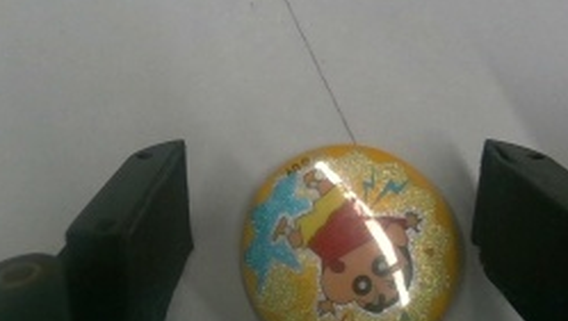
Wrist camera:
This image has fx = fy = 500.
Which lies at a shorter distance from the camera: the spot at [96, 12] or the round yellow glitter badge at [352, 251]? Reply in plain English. Between the round yellow glitter badge at [352, 251] and the spot at [96, 12], the nearer to the camera turns out to be the round yellow glitter badge at [352, 251].
